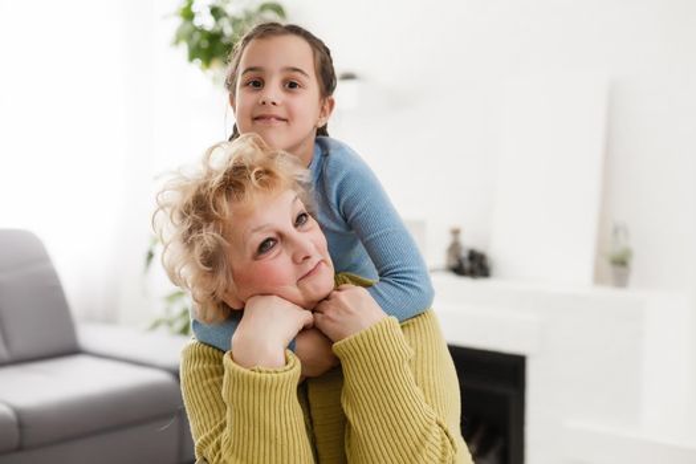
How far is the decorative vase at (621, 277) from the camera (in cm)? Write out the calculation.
Edge pixels: (620, 265), (620, 287)
Actual size ≈ 8.7 cm
Size in pixels = 287 - 265 = 22 px
Focal length ≈ 770 px
Depth = focal length * actual size / size in pixels = 770 * 8.7 / 22 = 304.5 cm
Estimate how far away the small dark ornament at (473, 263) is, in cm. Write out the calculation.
Edge pixels: (451, 269), (490, 269)
Actual size ≈ 16.5 cm
Size in pixels = 490 - 451 = 39 px
Depth = focal length * actual size / size in pixels = 770 * 16.5 / 39 = 325.8 cm
